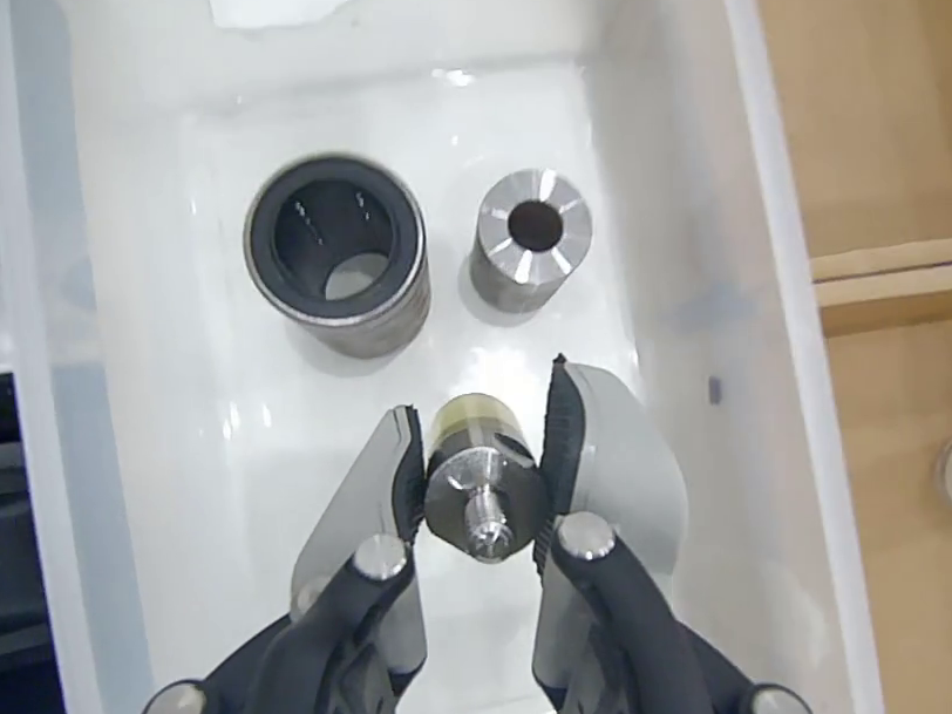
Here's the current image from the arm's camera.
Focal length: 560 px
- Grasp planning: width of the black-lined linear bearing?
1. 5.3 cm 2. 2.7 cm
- 1. 5.3 cm
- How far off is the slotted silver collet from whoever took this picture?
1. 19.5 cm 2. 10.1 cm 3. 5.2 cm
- 1. 19.5 cm
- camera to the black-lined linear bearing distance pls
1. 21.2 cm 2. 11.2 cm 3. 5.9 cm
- 1. 21.2 cm
